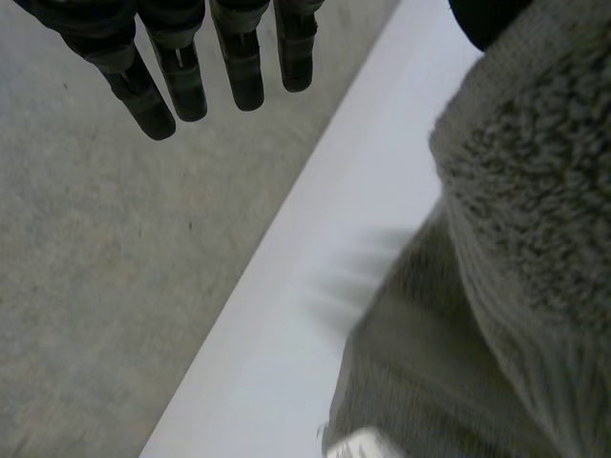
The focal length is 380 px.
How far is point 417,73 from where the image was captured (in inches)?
16.02

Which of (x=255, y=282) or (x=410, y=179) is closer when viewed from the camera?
(x=410, y=179)

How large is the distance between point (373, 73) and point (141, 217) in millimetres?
384

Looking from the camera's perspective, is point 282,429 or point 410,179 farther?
point 410,179

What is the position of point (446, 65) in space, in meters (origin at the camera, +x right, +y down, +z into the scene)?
(0.135, -0.162, 0.361)

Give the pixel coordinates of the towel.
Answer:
(516, 191)

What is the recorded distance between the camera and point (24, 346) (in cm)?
45.2

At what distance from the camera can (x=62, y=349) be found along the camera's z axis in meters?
0.468

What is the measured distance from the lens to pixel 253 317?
1.395ft

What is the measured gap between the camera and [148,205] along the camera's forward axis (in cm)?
50.1

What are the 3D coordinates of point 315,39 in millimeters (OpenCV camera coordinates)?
(14, -304, 588)

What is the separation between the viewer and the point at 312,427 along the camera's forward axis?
0.780 feet

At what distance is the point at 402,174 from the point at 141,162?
0.350 m

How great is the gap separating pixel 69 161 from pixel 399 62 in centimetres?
43.4

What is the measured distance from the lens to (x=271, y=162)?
22.35 inches

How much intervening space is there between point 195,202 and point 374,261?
324 millimetres

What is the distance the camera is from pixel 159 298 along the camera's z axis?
51.1cm

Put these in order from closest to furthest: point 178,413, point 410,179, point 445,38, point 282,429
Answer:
point 282,429 → point 410,179 → point 445,38 → point 178,413
